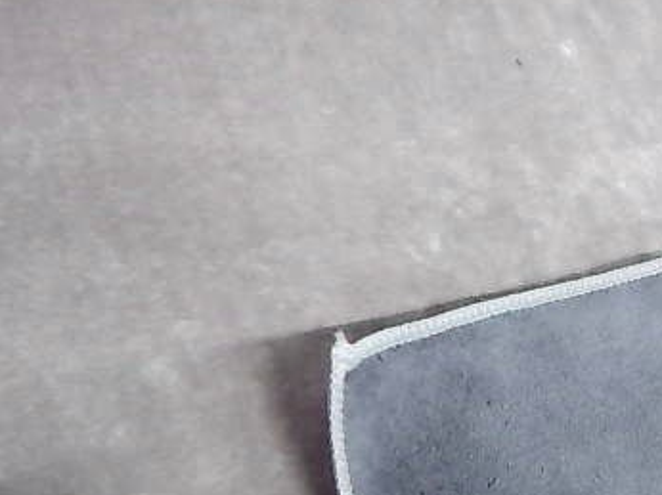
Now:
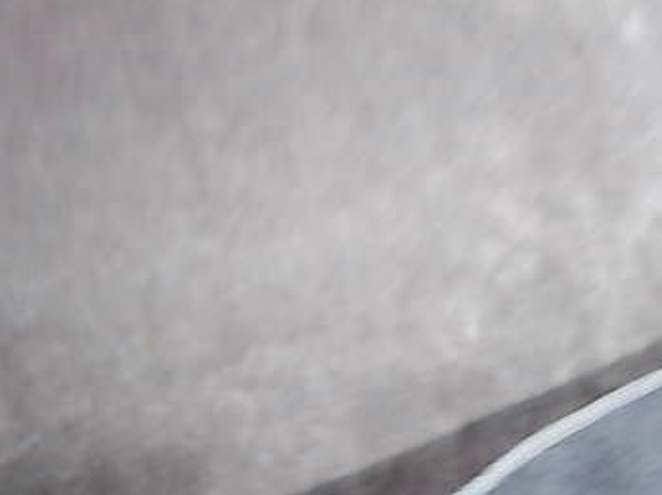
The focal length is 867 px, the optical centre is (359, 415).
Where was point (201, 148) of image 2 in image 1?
[232, 122]
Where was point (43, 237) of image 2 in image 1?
[135, 167]
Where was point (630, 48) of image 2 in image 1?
[566, 63]
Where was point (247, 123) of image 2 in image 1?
[262, 108]
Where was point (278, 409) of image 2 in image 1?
[289, 278]
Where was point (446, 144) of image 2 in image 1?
[409, 124]
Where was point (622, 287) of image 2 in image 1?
[565, 225]
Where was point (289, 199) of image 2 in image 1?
[293, 154]
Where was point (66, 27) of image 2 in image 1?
[145, 54]
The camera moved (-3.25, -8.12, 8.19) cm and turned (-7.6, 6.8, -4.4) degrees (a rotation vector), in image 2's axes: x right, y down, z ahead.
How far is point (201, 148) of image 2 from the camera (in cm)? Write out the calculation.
In image 1: (232, 122)
Lens distortion: small
Without the rotation = (232, 122) rotated by (7.6, -6.8, 4.4) degrees = (144, -36)
Parallax in y = -36 - 148 = -184 px
Pixels from centre = -36 - 415 = -451 px
Depth = (focal length · move down - pixels from centre · move ahead) / parallax = (867 · (-8.12) - (-451) · 8.19) / (-184) = (-7040.04 - (-3693.69)) / (-184) = -3346.35 / (-184) = 18.2 cm
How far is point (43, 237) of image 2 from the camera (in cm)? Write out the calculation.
In image 1: (135, 167)
Lens distortion: small
Without the rotation = (135, 167) rotated by (7.6, -6.8, 4.4) degrees = (33, 2)
Parallax in y = 2 - 237 = -235 px
Pixels from centre = 2 - 415 = -413 px
Depth = (focal length · move down - pixels from centre · move ahead) / parallax = (867 · (-8.12) - (-413) · 8.19) / (-235) = (-7040.04 - (-3382.47)) / (-235) = -3657.57 / (-235) = 15.6 cm
